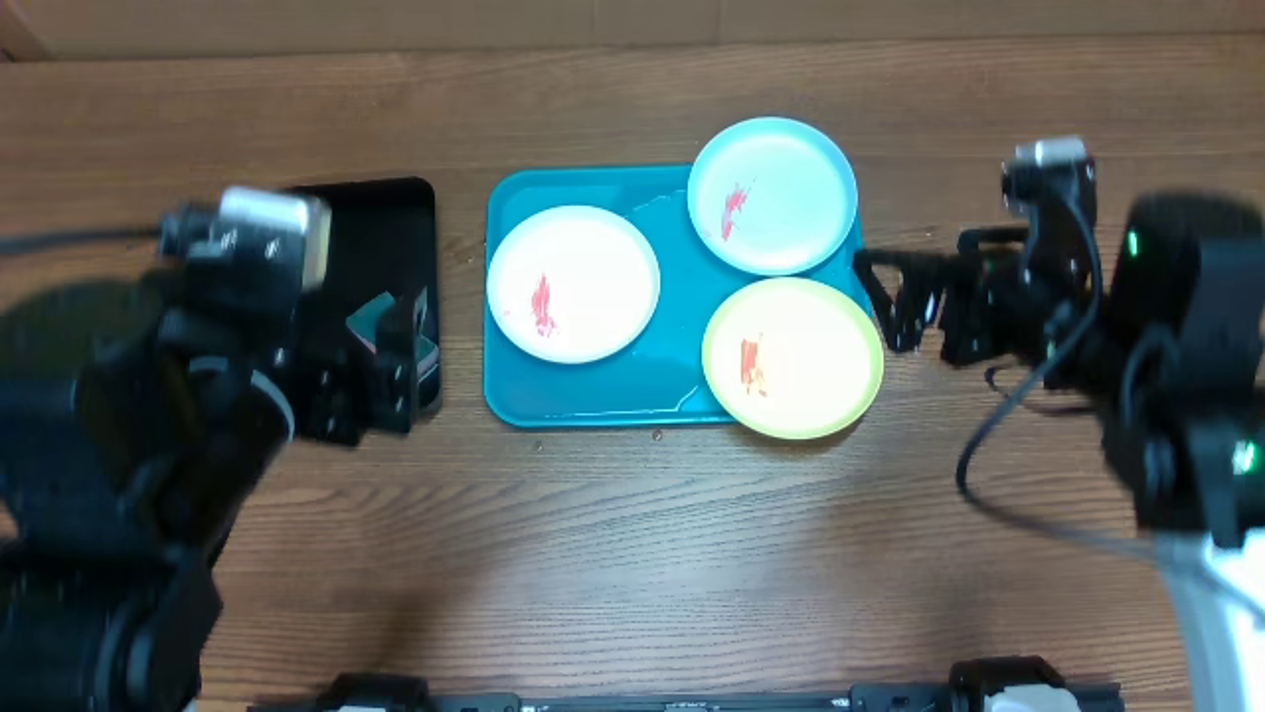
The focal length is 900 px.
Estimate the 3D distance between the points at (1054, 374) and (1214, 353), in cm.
9.2
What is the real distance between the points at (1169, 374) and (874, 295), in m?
0.184
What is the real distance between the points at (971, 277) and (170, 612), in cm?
43.1
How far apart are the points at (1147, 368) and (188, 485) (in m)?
0.459
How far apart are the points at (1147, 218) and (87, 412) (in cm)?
45.9
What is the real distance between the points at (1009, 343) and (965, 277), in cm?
5.0
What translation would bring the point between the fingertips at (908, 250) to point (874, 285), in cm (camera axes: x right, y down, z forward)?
-3.3, 2.7, -3.7
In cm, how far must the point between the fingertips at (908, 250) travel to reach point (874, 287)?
5.8
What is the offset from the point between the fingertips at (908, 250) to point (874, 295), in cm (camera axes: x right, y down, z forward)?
-3.4, 3.4, -4.2
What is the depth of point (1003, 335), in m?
0.534
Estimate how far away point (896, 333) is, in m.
0.551
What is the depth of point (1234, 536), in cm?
39.5
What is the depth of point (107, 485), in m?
0.319
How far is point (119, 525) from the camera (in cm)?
33.0
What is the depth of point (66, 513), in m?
0.328
